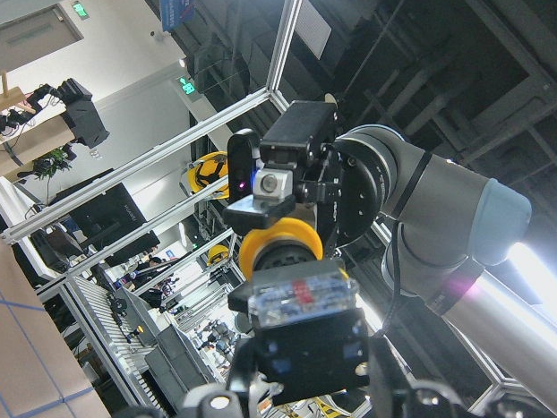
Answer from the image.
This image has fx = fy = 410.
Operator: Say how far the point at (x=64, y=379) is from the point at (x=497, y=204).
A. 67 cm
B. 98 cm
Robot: B
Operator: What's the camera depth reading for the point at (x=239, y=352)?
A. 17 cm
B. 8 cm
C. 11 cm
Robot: A
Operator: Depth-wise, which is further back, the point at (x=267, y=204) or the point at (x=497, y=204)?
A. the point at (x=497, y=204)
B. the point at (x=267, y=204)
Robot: A
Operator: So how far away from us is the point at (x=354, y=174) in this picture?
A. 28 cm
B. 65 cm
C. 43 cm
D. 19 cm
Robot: A
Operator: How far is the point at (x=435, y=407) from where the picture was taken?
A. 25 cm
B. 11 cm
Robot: B
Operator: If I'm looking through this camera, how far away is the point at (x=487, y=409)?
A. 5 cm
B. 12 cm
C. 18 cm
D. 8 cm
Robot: B
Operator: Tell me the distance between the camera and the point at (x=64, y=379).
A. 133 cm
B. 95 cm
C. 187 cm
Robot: B
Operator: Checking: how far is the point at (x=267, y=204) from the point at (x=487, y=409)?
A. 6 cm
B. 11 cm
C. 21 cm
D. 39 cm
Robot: B
